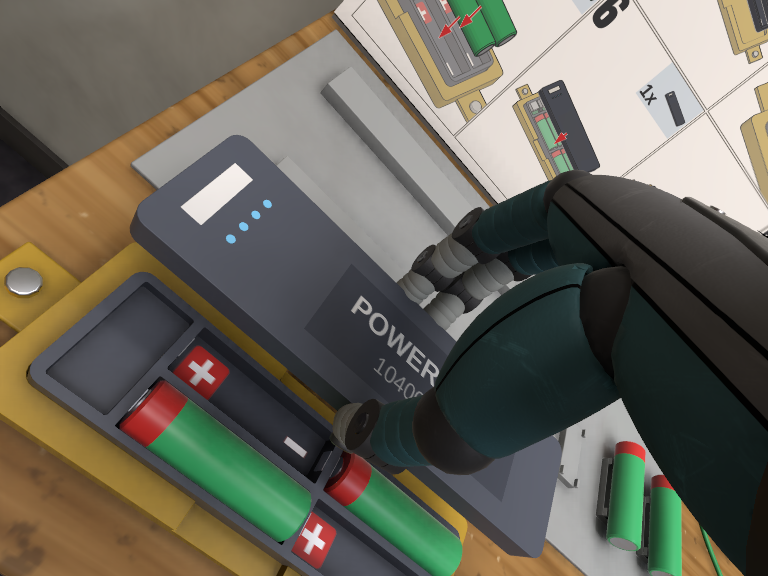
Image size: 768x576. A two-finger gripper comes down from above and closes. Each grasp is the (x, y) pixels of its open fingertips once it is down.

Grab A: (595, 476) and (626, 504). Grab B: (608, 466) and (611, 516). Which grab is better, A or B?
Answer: A

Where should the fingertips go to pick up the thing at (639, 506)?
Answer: [[609, 425], [612, 569]]

